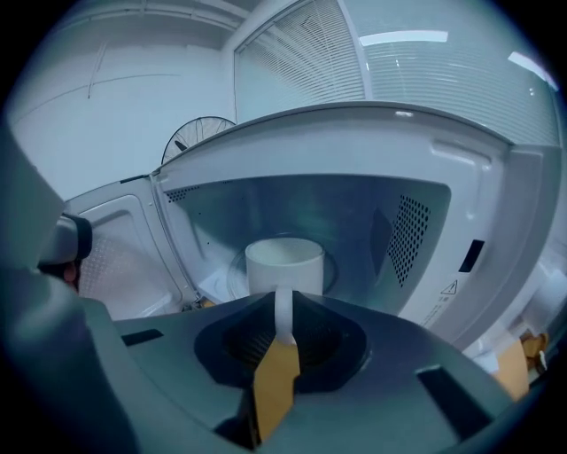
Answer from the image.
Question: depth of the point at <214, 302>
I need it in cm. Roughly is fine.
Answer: ~21 centimeters.

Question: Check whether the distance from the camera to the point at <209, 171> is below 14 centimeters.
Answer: Yep.

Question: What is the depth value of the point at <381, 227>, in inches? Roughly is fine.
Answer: ~7 inches.

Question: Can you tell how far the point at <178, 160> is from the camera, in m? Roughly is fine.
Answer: ~0.11 meters.

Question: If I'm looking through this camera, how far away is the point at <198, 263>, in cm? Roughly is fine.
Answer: ~22 centimeters.

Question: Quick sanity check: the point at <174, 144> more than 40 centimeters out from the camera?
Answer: Yep.

